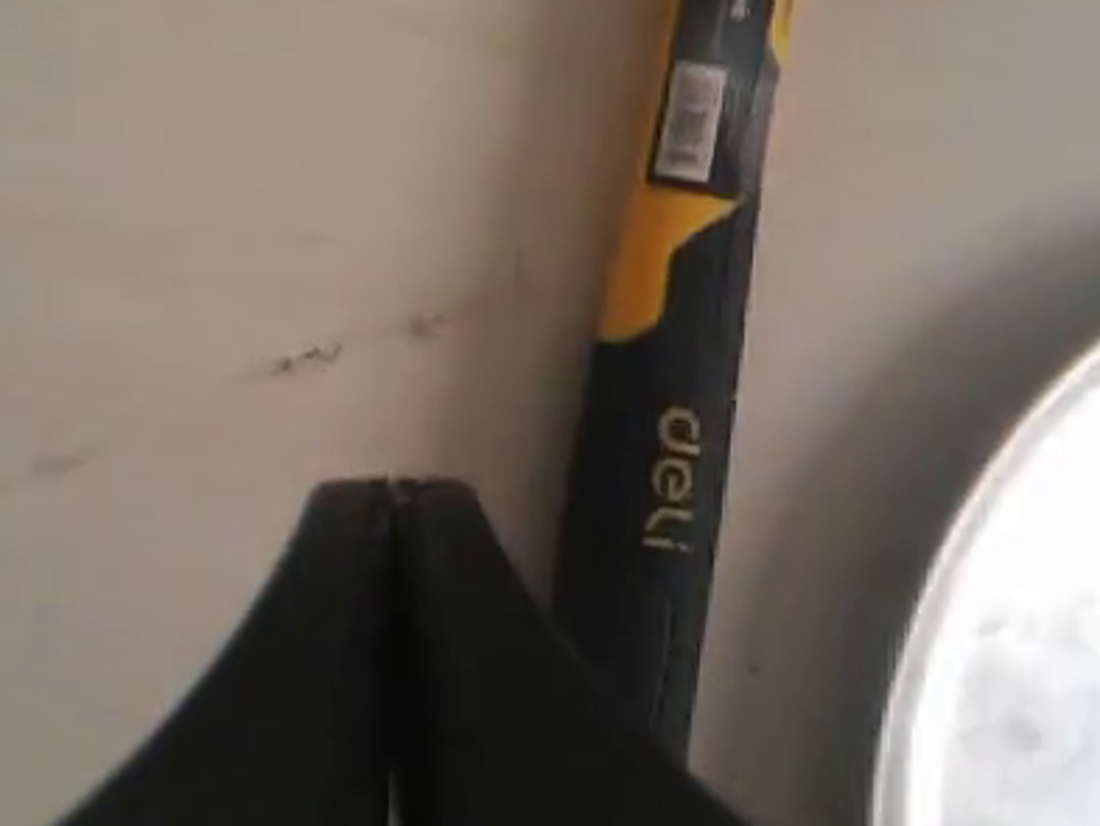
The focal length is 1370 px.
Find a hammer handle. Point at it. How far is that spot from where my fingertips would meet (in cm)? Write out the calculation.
Where the fingertips would meet: at (402, 582), depth ≈ 12.0 cm
Hammer handle: at (653, 438), depth ≈ 25.6 cm
Ahead = object depth - fingertip depth = 25.6 - 12.0 = 13.6 cm
Right of the fingertips ≈ 4.8 cm
Down from the fingertips ≈ 1.0 cm
Distance = sqrt(ahead^2 + right^2 + down^2) = sqrt(13.6^2 + 4.8^2 + 1.0^2) = 14.5 cm
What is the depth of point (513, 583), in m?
0.097
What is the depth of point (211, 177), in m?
0.264
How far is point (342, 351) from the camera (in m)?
0.268
